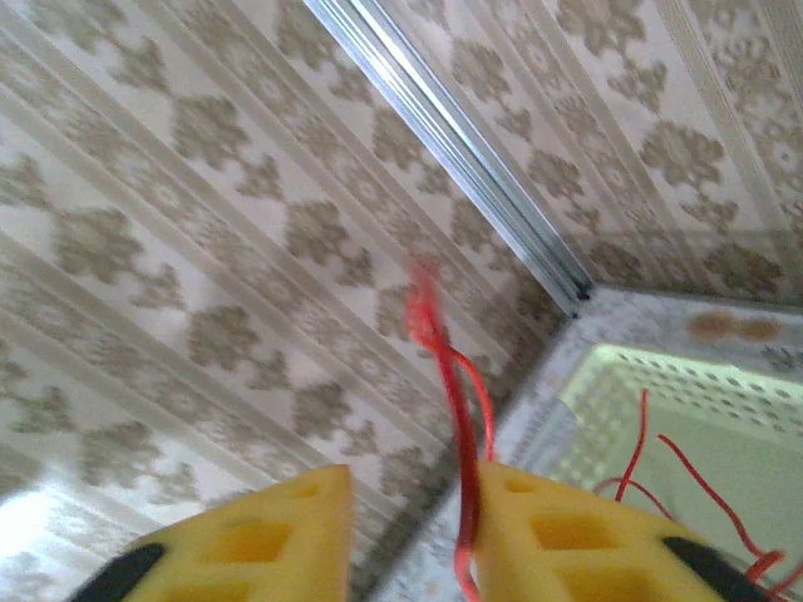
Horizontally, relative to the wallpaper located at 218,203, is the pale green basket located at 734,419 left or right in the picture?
right
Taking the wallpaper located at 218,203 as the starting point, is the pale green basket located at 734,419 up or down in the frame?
down
